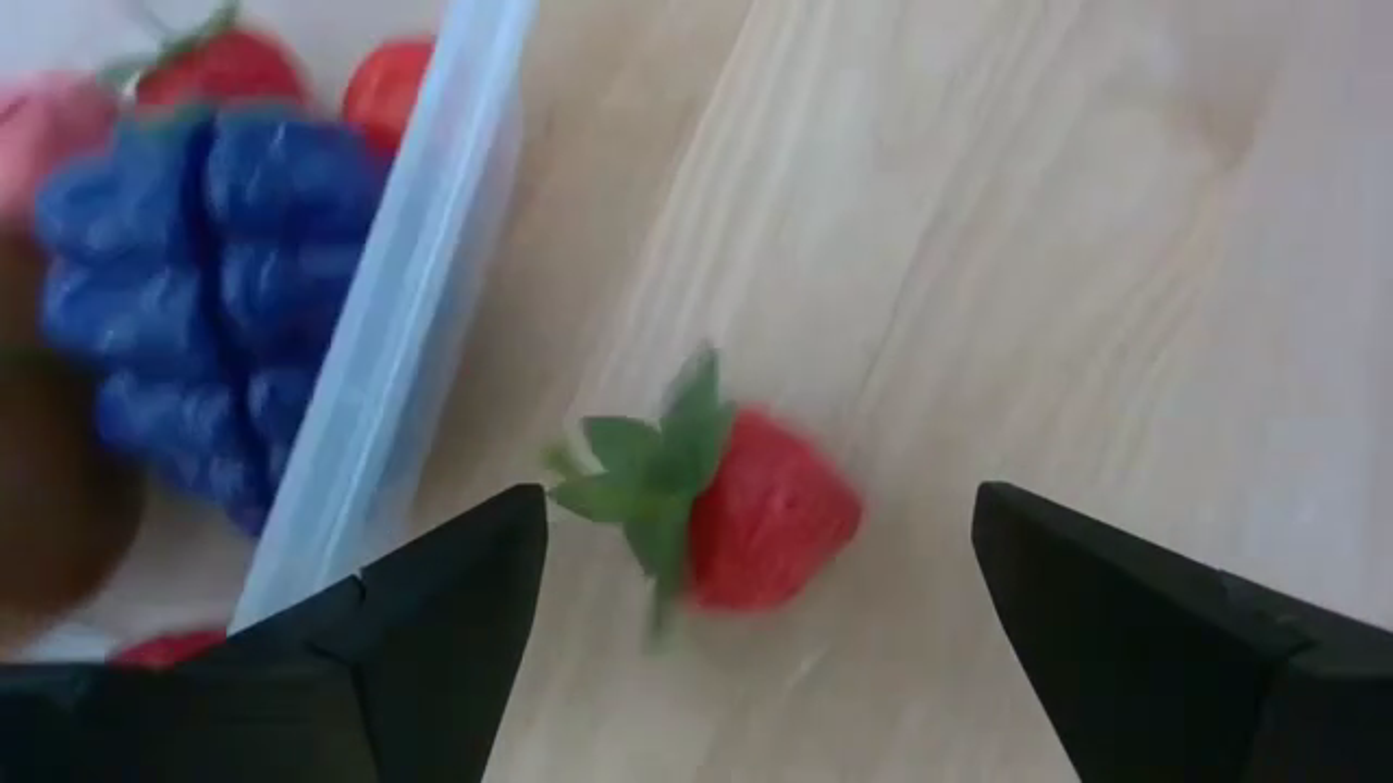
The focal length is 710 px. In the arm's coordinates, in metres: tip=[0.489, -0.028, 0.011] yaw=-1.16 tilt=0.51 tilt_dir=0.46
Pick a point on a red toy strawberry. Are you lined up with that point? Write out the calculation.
Red toy strawberry: at (760, 512)
Spot straight below the gripper: (767, 520)
Offset right in the image: about -0.002 m
Offset up in the image: about 0.001 m
Image right, in the arm's axes = (cos(yaw), sin(yaw)) = (cos(-1.16), sin(-1.16)) = (0.399, -0.917)
Image up, in the arm's axes = (-sin(yaw), cos(yaw)) = (0.917, 0.399)
Move = offset right * image right + offset up * image up = -0.002 * (0.399, -0.917) + 0.001 * (0.917, 0.399) = (0.000, 0.002) m
Goal = tip + move = (0.489, -0.028) + (0.000, 0.002) = (0.489, -0.026) m
Distance to move = sqrt(0.000^2 + 0.002^2) = 0.002 m
Lined up (within 0.02 m)? 0.002 < 0.02, so yes
